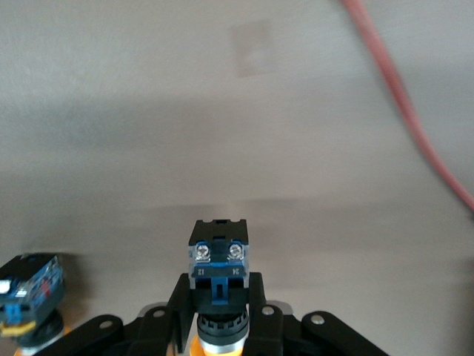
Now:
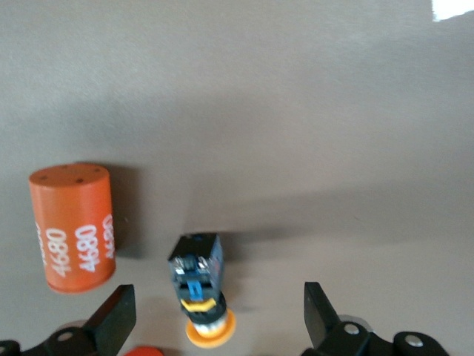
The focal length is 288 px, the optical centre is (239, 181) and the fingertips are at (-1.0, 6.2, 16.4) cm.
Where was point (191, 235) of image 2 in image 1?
[28, 255]
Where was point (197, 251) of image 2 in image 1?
[18, 273]
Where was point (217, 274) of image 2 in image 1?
[43, 297]
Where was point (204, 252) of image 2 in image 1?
[25, 274]
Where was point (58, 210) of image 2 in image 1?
out of view
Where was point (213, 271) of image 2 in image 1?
[36, 293]
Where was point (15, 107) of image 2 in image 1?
out of view
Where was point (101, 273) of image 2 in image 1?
out of view
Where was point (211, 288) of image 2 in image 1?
[30, 311]
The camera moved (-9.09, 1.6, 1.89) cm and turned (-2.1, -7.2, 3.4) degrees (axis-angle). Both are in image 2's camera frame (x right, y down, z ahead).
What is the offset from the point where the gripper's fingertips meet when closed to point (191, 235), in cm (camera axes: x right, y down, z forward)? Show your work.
In image 1: (28, 255)
Lens distortion: small
Without the rotation = (28, 255) rotated by (2.1, 7.2, -3.4) degrees = (85, 249)
Disparity in x = 85 - 191 = -106 px
Pixels from centre = 85 - 239 = -154 px
Depth = (focal length * move right - pixels from centre * move ahead) / disparity = (288 * (-9.09) - (-154) * 1.89) / (-106) = (-2617.92 - (-291.06)) / (-106) = -2326.86 / (-106) = 22.0 cm
Right of the camera = (x - centre x) * depth / focal length = (191 - 239) * 22.0 / 288 = -3.7 cm
Down from the camera = (y - centre y) * depth / focal length = (235 - 181) * 22.0 / 288 = 4.1 cm
Offset = (right, down, depth) - fingertips = (-3.7, 4.1, 22.0) - (-1.0, 6.2, 16.4) = (-2.7, -2.1, 5.6) cm
If I closed now, would that point be between the fingertips? no
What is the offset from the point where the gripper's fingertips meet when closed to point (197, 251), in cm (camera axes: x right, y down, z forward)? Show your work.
In image 1: (18, 273)
Lens distortion: small
Without the rotation = (18, 273) rotated by (2.1, 7.2, -3.4) degrees = (78, 265)
Disparity in x = 78 - 197 = -119 px
Pixels from centre = 78 - 239 = -161 px
Depth = (focal length * move right - pixels from centre * move ahead) / disparity = (288 * (-9.09) - (-161) * 1.89) / (-119) = (-2617.92 - (-304.29)) / (-119) = -2313.63 / (-119) = 19.4 cm
Right of the camera = (x - centre x) * depth / focal length = (197 - 239) * 19.4 / 288 = -2.8 cm
Down from the camera = (y - centre y) * depth / focal length = (251 - 181) * 19.4 / 288 = 4.7 cm
Offset = (right, down, depth) - fingertips = (-2.8, 4.7, 19.4) - (-1.0, 6.2, 16.4) = (-1.8, -1.5, 3.0) cm
If I closed now, would that point be between the fingertips? no
